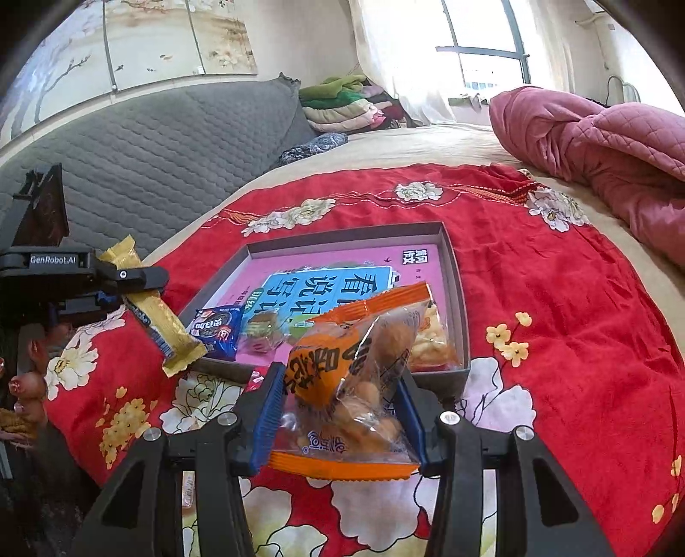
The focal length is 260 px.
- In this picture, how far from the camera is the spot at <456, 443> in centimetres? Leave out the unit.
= 6.2
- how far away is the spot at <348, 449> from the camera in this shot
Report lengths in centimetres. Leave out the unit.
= 7.7
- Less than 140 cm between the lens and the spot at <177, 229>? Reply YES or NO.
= YES
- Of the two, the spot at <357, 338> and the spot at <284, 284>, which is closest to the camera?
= spot at <357, 338>
